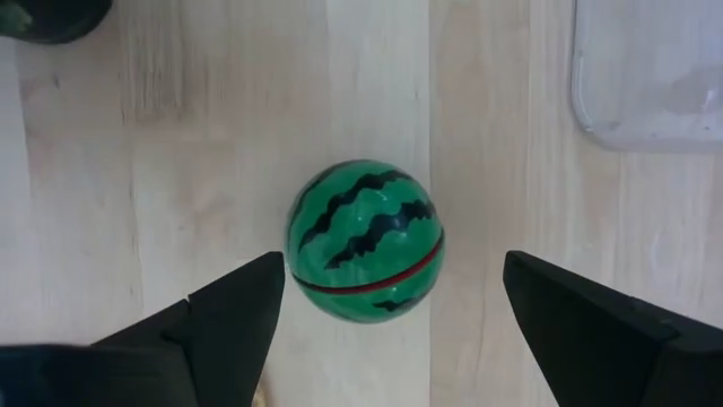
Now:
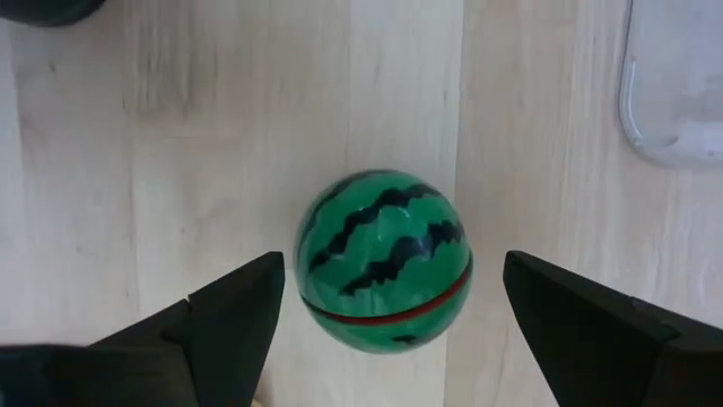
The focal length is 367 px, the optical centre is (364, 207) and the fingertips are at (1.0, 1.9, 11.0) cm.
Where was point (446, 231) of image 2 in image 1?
[418, 208]
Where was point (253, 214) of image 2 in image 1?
[246, 209]
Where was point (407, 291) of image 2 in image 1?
[385, 261]
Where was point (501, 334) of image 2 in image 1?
[478, 309]
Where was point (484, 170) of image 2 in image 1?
[455, 160]
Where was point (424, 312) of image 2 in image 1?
[402, 279]
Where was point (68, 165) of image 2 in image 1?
[71, 170]
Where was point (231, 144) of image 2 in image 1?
[222, 146]
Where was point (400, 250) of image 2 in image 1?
[377, 225]
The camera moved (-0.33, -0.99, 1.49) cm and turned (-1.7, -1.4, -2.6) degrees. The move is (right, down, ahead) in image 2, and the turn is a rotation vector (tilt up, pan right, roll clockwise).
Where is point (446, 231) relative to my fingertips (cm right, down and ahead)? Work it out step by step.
Same point in image 1: (418, 208)
Lens distortion: small
Corrected for the turn = (418, 208) rotated by (1.7, 1.4, 2.6) degrees = (427, 200)
Disparity in y = 200 − 231 = -31 px
Pixels from centre = 200 − 207 = -7 px
Depth = (focal length × move down − pixels from centre × move ahead) ÷ disparity = (367 × (-0.99) − (-7) × 1.49) ÷ (-31) = (-363.33 − (-10.43)) ÷ (-31) = -352.9 ÷ (-31) = 11.4 cm
Right of the camera = (x − centre x) × depth ÷ focal length = (446 − 364) × 11.4 ÷ 367 = 2.5 cm
Down from the camera = (y − centre y) × depth ÷ focal length = (231 − 207) × 11.4 ÷ 367 = 0.7 cm
From the fingertips = (right, down, depth) − fingertips = (2.5, 0.7, 11.4) − (1.0, 1.9, 11.0) = (1.5, -1.2, 0.4) cm
Between the fingers? maybe
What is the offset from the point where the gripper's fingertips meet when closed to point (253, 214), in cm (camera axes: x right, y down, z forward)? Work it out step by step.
Same point in image 1: (246, 209)
Lens distortion: small
Corrected for the turn = (246, 209) rotated by (1.7, 1.4, 2.6) degrees = (256, 193)
Disparity in y = 193 − 214 = -21 px
Pixels from centre = 193 − 207 = -14 px
Depth = (focal length × move down − pixels from centre × move ahead) ÷ disparity = (367 × (-0.99) − (-14) × 1.49) ÷ (-21) = (-363.33 − (-20.86)) ÷ (-21) = -342.47 ÷ (-21) = 16.3 cm
Right of the camera = (x − centre x) × depth ÷ focal length = (253 − 364) × 16.3 ÷ 367 = -4.9 cm
Down from the camera = (y − centre y) × depth ÷ focal length = (214 − 207) × 16.3 ÷ 367 = 0.3 cm
From the fingertips = (right, down, depth) − fingertips = (-4.9, 0.3, 16.3) − (1.0, 1.9, 11.0) = (-5.9, -1.6, 5.3) cm
Between the fingers? no
